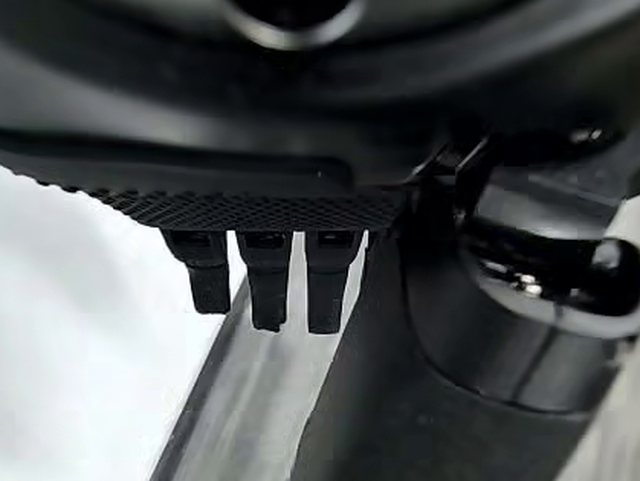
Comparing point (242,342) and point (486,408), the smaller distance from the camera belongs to point (486,408).
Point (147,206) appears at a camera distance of 8 cm.
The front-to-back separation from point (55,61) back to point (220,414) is 48 cm.
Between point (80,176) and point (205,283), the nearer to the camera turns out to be point (80,176).
